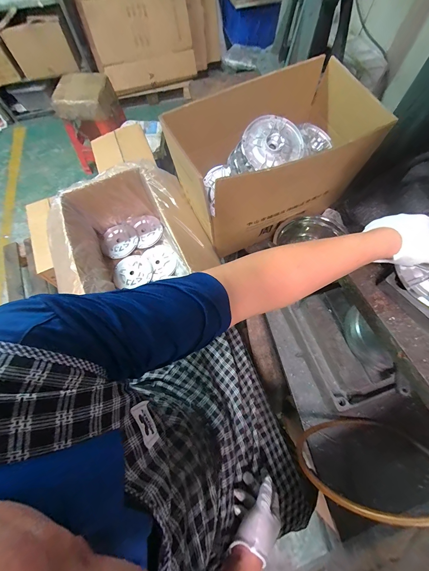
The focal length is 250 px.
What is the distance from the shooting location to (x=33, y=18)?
1.536 meters

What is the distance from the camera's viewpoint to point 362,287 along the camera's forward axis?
1.329ft

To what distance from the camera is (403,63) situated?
106.8 cm

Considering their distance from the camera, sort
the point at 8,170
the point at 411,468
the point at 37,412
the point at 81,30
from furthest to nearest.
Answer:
the point at 8,170 > the point at 81,30 > the point at 411,468 > the point at 37,412

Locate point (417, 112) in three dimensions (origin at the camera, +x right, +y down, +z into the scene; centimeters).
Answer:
(49.1, -42.0, 59.5)

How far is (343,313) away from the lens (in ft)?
2.038

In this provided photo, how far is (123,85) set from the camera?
1809mm

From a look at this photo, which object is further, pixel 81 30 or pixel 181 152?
pixel 81 30

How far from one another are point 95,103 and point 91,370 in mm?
1630

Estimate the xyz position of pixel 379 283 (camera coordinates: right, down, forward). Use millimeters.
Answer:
(263, -3, 391)

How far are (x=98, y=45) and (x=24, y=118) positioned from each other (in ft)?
3.211

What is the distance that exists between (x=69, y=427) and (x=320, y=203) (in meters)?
0.807

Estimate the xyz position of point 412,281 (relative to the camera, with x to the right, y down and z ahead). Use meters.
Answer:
(0.293, -0.006, 0.364)

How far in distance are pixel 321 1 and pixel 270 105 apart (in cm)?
22.7

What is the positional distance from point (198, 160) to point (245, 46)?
59.59 inches

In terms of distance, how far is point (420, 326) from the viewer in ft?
1.203

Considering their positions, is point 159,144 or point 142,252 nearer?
point 142,252

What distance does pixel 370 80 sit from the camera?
116.5cm

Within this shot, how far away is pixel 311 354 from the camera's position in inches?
24.79

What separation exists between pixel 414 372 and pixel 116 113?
1901 mm

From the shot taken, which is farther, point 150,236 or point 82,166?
point 82,166

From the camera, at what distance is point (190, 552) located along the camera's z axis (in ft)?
0.836

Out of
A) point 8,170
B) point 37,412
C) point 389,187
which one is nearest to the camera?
point 37,412
